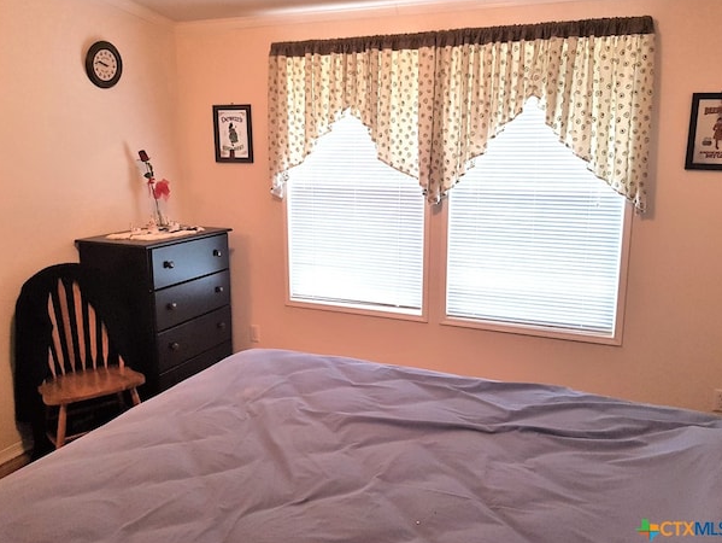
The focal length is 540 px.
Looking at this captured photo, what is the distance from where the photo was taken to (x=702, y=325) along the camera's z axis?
9.51 ft

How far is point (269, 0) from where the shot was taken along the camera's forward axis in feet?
10.4

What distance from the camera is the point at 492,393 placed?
6.42ft

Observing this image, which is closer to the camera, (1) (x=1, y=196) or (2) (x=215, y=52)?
(1) (x=1, y=196)

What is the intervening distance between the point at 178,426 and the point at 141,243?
5.01 ft

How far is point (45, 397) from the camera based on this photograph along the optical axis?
255 centimetres

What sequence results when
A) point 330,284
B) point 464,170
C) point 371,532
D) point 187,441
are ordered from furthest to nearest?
1. point 330,284
2. point 464,170
3. point 187,441
4. point 371,532

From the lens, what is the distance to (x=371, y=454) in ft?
5.08

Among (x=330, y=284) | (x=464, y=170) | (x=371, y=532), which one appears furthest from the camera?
(x=330, y=284)

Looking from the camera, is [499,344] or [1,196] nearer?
[1,196]

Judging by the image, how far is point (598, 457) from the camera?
1531mm

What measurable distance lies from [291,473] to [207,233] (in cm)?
217

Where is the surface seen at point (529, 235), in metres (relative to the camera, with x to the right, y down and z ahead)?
(0.99, -0.21, 3.15)

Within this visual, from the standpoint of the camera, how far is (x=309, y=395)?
1939mm

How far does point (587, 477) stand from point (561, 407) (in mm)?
400

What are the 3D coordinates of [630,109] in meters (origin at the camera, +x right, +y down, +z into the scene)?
(1.40, -0.84, 2.78)

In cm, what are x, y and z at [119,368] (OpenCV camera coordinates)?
(-129, 52, 289)

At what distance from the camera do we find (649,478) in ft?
4.68

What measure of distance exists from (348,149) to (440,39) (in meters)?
0.85

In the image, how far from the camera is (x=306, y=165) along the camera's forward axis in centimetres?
357

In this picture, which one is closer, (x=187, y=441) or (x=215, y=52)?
(x=187, y=441)

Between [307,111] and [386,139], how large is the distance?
0.55 metres

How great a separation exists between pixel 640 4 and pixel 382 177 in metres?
1.64
